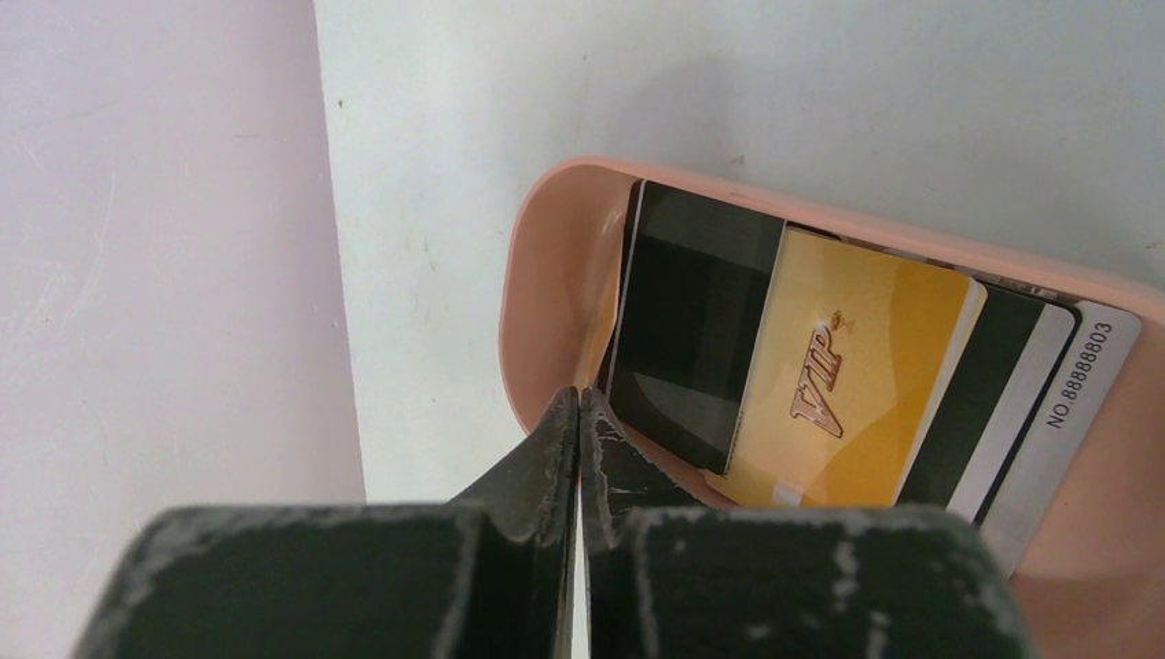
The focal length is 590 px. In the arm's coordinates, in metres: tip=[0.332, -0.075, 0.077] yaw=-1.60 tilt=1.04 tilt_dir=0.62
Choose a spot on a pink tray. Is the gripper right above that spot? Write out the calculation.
Pink tray: at (1090, 575)
Spot straight below the gripper: (685, 376)
Gap right in the image ≈ 0.097 m
Gap up in the image ≈ -0.030 m
Image right, in the arm's axes = (cos(yaw), sin(yaw)) = (cos(-1.60), sin(-1.60)) = (-0.029, -1.000)
Image up, in the arm's axes = (-sin(yaw), cos(yaw)) = (1.000, -0.029)
Move = gap right × image right + gap up × image up = 0.097 × (-0.029, -1.000) + (-0.030) × (1.000, -0.029) = (-0.033, -0.096) m
Target = tip + move = (0.332, -0.075) + (-0.033, -0.096) = (0.299, -0.171) m
Distance to move = √((-0.033)² + (-0.096)²) = 0.102 m
Lined up (within 0.02 m)? 0.102 ≥ 0.02, so no
